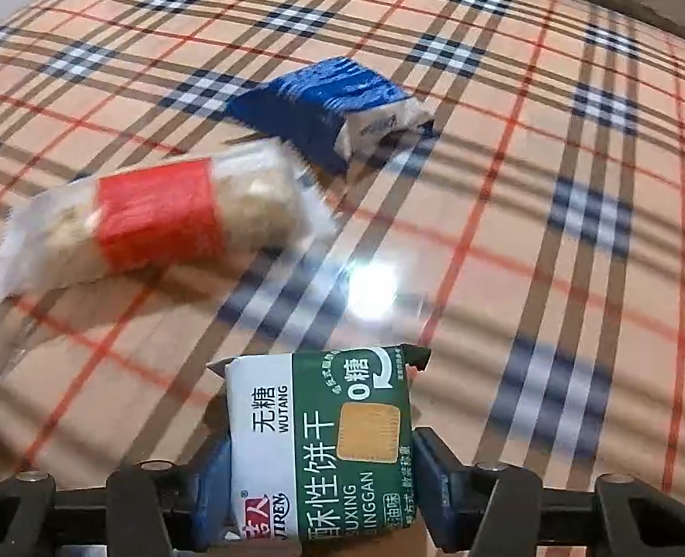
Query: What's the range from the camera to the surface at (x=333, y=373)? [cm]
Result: 13.5 centimeters
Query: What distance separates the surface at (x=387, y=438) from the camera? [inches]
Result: 5.0 inches
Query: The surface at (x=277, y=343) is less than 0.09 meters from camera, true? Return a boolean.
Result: false
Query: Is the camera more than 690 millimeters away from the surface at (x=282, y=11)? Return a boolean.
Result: false
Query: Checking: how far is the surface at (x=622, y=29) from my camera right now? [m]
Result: 0.354 meters
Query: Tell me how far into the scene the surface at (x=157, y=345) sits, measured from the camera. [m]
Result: 0.176 meters
